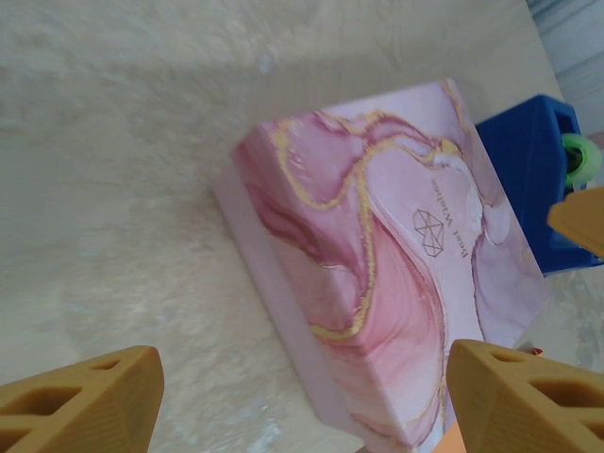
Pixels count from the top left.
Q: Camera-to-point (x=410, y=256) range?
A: About 170 mm.
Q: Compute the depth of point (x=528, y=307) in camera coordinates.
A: About 210 mm.
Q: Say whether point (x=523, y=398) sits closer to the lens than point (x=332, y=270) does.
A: Yes.
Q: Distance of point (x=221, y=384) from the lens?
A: About 179 mm.
